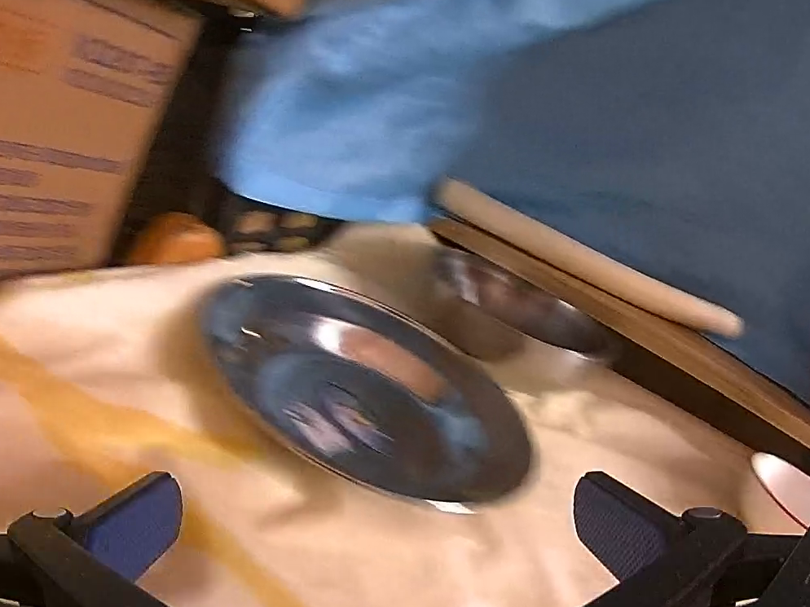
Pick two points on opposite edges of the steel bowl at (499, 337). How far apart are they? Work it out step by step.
Physical span ≈ 9.9 cm
Edge pixels: (436, 291), (590, 370)
Apparent span = √((590 − 436)² + (370 − 291)²) = 173 px
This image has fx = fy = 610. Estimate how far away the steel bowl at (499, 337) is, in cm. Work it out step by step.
Depth = focal length × physical span / apparent span = 610 × 9.9 / 173 = 34.9 cm
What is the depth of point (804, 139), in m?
0.341
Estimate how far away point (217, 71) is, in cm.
26.6
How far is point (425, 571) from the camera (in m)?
0.195
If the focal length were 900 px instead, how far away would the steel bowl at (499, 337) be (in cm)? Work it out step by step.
Depth = focal length × physical span / apparent span = 900 × 9.9 / 173 = 51.5 cm
